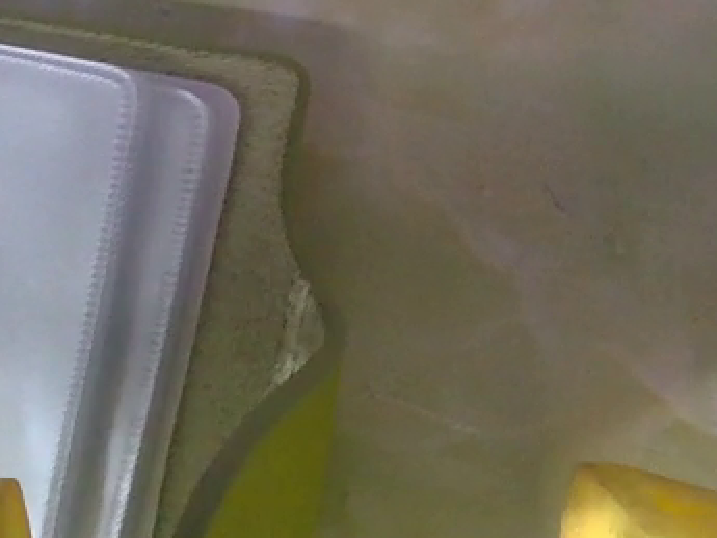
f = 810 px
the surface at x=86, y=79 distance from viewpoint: 11 cm
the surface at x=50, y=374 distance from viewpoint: 12 cm
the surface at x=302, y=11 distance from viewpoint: 11 cm
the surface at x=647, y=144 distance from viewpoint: 10 cm
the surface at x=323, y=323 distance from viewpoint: 11 cm
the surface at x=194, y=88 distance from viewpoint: 11 cm
